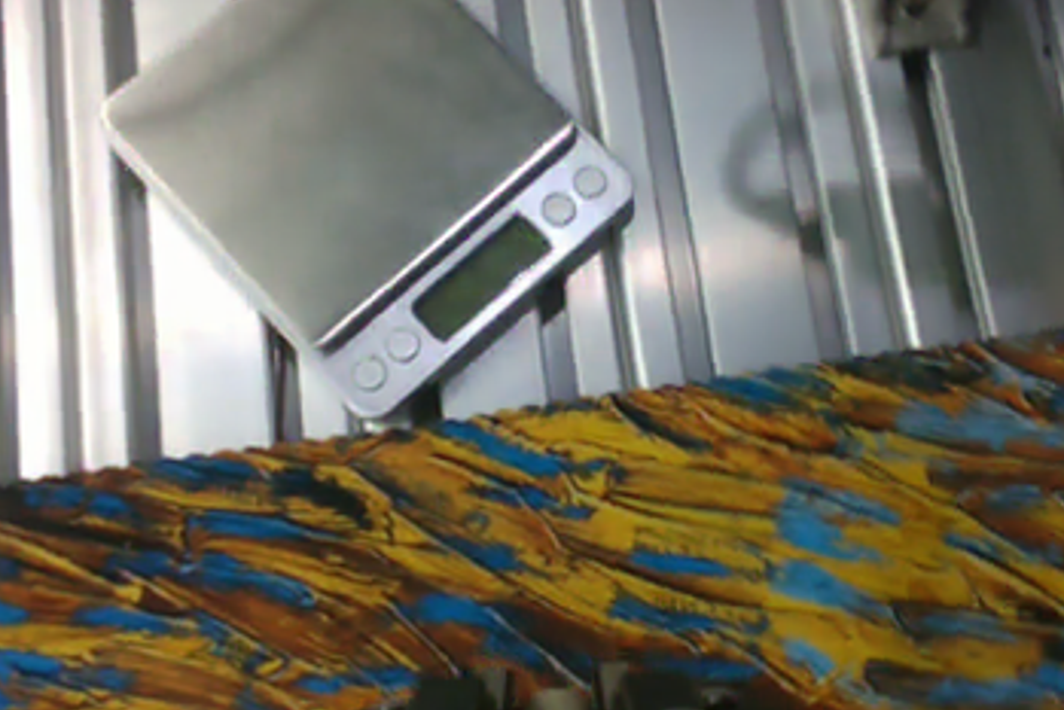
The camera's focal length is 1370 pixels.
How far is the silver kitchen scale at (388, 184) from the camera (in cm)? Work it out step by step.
Real size ≈ 12.4 cm
Edge pixels: (230, 3), (508, 314)
Size in the image = √((508 − 230)² + (314 − 3)²) = 417 px
Depth = focal length × real size / size in the image = 1370 × 12.4 / 417 = 40.7 cm
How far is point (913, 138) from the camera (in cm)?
41.0
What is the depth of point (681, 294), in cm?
39.9
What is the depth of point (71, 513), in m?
0.379
